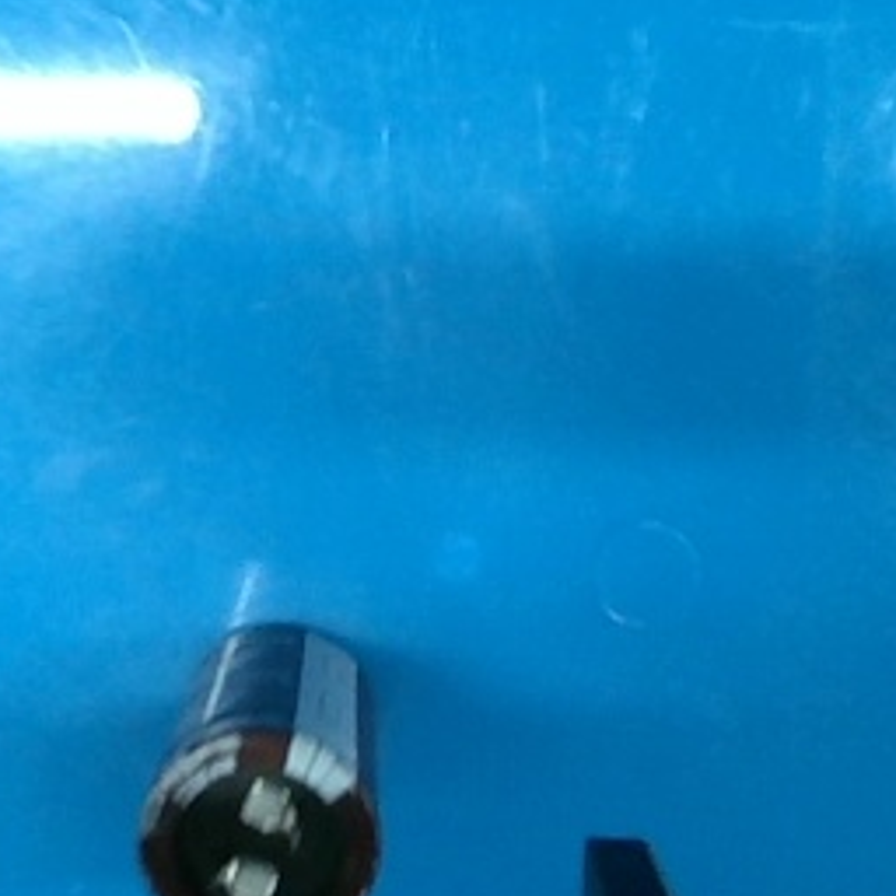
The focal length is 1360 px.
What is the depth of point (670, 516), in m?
0.206
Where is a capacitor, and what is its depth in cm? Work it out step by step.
Location: (257, 848)
Opposite edges: (155, 787), (372, 787)
Span in pixels = 372 - 155 = 217 px
Physical span ≈ 2.6 cm
Depth = focal length · physical span / span in pixels = 1360 · 2.6 / 217 = 16.3 cm
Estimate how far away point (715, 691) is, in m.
0.211
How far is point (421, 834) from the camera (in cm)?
21.4
